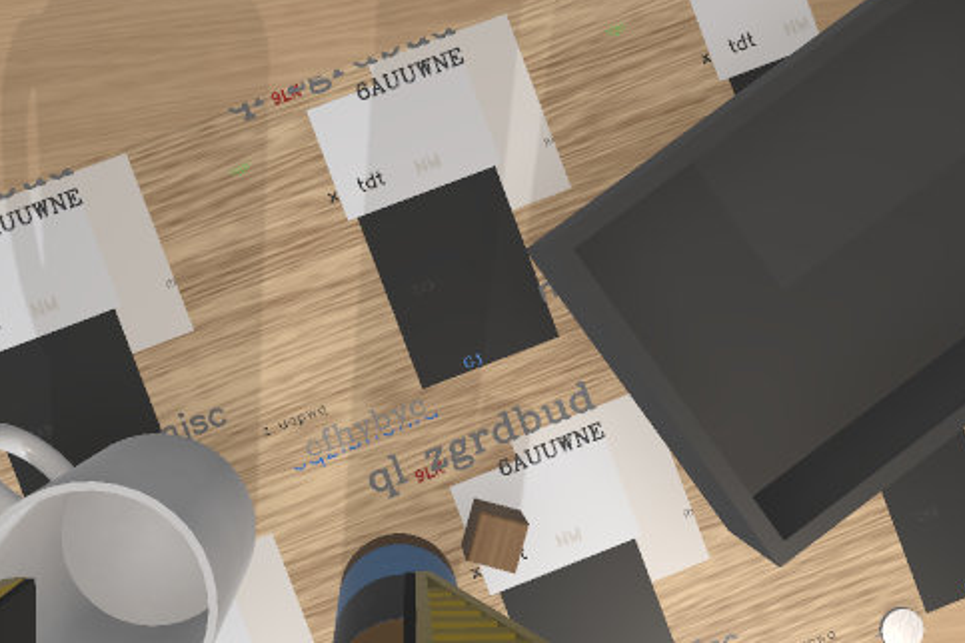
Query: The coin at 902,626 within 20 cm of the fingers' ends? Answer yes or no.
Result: no
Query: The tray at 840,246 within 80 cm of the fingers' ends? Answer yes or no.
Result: yes
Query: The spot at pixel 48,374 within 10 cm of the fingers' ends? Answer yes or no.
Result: no
